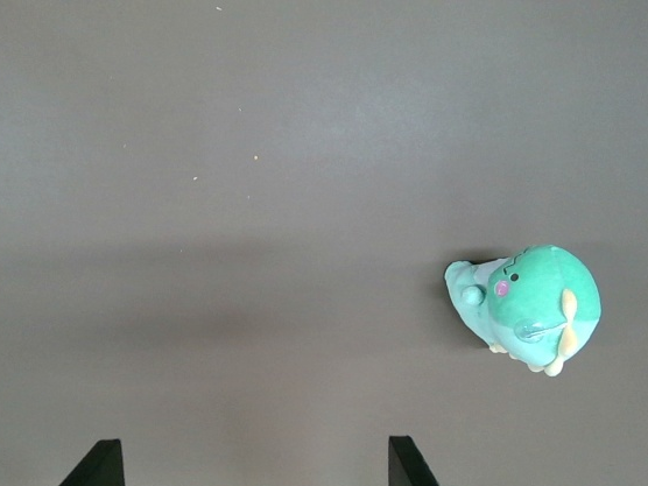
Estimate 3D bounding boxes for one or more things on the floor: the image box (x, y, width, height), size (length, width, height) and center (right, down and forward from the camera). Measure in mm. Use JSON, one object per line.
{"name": "green plush toy", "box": [445, 245, 156, 131], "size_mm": [122, 94, 182], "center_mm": [211, 59, 529]}

